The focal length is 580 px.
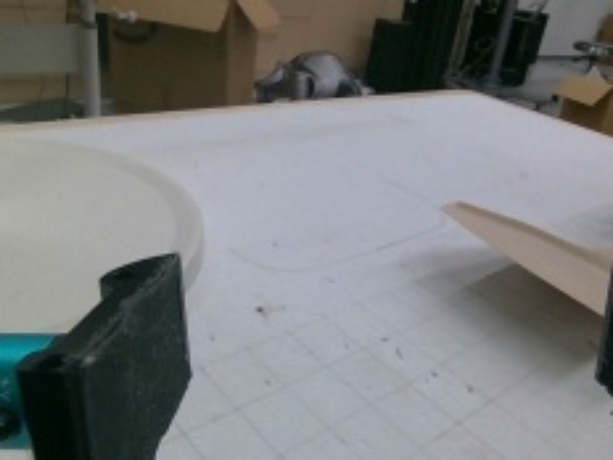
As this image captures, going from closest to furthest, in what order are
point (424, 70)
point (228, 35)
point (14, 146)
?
1. point (14, 146)
2. point (424, 70)
3. point (228, 35)

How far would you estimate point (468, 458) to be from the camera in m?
0.178

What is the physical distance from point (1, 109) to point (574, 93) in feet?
8.111

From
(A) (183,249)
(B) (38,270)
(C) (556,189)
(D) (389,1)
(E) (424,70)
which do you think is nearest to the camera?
(B) (38,270)

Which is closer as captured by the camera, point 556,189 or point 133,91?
point 556,189

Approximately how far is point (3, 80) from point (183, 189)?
218.5 cm

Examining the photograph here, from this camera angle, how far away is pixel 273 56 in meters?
3.072

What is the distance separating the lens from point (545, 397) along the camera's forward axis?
209 mm

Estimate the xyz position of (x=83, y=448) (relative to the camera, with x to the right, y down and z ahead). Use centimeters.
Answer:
(-2.6, 2.6, 6.7)

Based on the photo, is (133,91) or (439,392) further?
(133,91)

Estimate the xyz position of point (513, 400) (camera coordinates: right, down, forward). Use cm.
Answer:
(7.7, 6.3, 20.5)

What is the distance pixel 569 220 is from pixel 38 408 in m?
0.368

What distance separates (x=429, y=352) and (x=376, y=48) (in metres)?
3.199

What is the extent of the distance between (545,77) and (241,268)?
4343mm

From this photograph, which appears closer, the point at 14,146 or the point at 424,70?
the point at 14,146

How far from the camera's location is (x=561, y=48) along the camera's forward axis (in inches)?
173.52

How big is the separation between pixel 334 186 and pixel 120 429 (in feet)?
0.992

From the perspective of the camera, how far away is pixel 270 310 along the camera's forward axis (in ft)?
0.782

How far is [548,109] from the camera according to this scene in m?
3.424

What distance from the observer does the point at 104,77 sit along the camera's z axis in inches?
96.13

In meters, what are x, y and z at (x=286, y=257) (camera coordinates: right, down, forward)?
(-0.009, 0.014, 0.281)

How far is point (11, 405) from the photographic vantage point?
7.4 centimetres

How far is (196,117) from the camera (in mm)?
458
